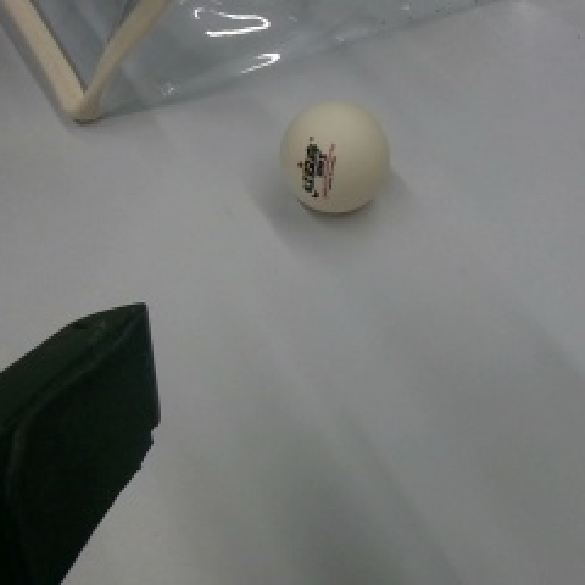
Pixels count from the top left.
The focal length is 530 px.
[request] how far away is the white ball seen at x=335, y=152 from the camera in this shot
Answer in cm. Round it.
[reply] ~18 cm
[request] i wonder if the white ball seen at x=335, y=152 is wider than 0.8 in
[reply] yes
